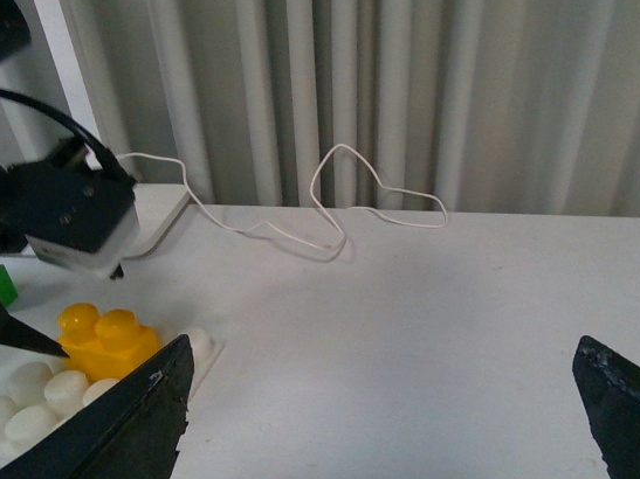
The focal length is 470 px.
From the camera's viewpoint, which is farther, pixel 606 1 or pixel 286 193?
pixel 286 193

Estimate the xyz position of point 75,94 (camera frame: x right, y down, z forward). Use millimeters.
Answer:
(-282, -168, 544)

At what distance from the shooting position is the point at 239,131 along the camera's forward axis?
620 mm

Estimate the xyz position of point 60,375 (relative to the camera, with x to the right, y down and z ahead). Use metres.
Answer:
(-0.181, 0.095, 0.328)

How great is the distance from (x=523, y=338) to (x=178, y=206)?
416 mm

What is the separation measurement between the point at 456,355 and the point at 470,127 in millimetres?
299

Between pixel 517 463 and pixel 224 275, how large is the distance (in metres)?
0.311

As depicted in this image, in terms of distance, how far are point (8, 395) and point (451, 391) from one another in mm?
313

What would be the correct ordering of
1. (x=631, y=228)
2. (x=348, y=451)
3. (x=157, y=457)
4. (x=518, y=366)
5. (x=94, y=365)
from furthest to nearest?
1. (x=631, y=228)
2. (x=518, y=366)
3. (x=94, y=365)
4. (x=348, y=451)
5. (x=157, y=457)

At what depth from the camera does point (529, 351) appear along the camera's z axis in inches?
14.52

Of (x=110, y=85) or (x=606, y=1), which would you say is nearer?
(x=606, y=1)

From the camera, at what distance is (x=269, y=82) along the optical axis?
1.844 feet

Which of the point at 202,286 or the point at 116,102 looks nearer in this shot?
the point at 202,286

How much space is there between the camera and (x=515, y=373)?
1.145ft

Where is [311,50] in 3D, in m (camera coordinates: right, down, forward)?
(-0.009, -0.212, 0.522)

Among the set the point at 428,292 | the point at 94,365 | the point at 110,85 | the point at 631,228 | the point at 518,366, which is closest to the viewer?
the point at 94,365

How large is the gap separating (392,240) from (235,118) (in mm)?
263

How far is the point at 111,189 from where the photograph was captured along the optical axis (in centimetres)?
23.7

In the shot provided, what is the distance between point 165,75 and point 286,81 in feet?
0.475

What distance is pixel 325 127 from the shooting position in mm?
577

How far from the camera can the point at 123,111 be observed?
62.1 cm

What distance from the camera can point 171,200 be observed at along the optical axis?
58.8cm

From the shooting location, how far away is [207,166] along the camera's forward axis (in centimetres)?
62.6
